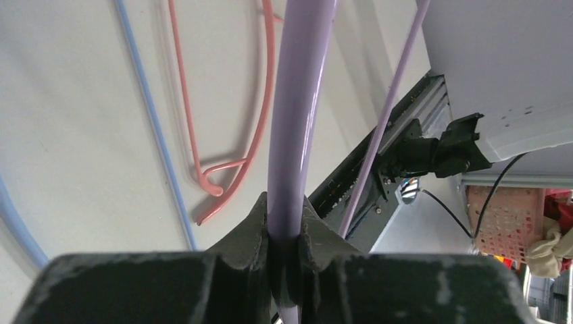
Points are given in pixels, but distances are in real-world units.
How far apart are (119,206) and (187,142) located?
79 millimetres

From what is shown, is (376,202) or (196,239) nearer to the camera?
(196,239)

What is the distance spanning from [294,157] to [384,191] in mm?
459

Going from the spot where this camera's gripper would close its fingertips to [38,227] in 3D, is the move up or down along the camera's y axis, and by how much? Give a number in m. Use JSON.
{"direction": "down", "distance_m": 0.026}

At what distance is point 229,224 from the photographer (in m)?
0.303

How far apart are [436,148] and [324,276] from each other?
51.3 cm

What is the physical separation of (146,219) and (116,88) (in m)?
0.110

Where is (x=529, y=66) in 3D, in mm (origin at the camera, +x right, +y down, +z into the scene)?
(513, -206, 611)

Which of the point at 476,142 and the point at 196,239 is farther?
the point at 476,142

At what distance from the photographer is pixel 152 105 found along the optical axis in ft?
0.820

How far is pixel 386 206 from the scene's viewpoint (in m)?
0.516

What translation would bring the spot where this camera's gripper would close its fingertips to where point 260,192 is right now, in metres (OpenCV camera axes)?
(-0.030, 0.015, 0.182)

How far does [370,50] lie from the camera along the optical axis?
496mm

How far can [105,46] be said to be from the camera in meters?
0.226

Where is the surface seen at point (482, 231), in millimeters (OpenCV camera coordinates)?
(576, 201, 851)

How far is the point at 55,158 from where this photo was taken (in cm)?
20.5

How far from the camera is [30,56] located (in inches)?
7.74

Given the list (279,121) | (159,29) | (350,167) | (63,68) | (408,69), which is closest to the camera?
(279,121)

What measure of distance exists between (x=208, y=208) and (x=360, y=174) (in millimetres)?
263

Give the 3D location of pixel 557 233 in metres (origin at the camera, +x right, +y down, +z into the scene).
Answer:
(0.661, 0.173, 0.705)

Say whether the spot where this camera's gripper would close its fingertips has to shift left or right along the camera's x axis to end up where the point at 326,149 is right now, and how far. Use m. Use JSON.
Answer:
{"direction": "right", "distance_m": 0.057}

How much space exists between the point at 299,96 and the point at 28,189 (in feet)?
0.727

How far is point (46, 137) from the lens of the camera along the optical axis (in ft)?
0.662

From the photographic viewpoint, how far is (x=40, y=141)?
19.9 cm

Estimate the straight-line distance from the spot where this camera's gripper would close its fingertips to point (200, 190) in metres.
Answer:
0.156

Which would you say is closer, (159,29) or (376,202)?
(159,29)

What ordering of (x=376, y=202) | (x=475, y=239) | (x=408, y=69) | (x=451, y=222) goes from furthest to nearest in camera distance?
1. (x=475, y=239)
2. (x=451, y=222)
3. (x=408, y=69)
4. (x=376, y=202)
